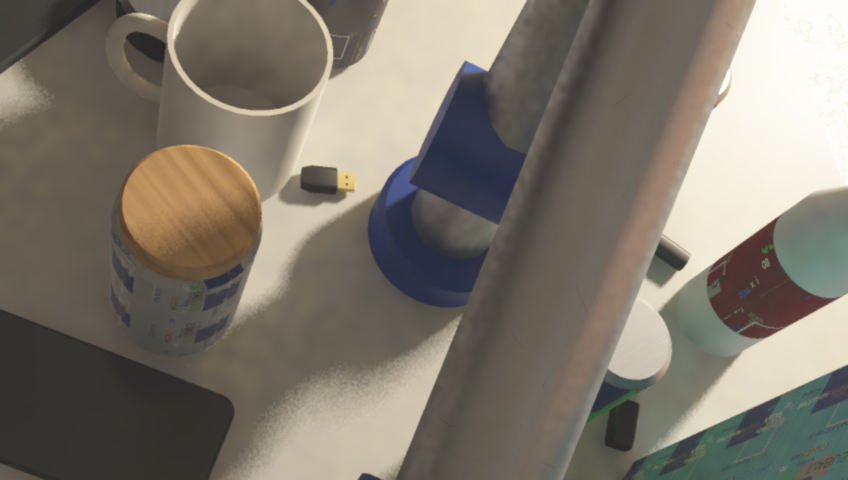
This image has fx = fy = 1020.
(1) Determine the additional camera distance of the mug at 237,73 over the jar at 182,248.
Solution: 17.5 centimeters
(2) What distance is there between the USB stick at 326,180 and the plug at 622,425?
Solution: 24.2 centimeters
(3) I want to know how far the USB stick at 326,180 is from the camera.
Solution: 65.1 centimeters
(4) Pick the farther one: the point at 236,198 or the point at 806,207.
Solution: the point at 806,207
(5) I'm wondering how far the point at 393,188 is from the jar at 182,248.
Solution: 18.5 centimeters
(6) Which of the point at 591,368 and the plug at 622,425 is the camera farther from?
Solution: the plug at 622,425
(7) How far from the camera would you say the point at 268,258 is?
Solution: 62.8 centimeters
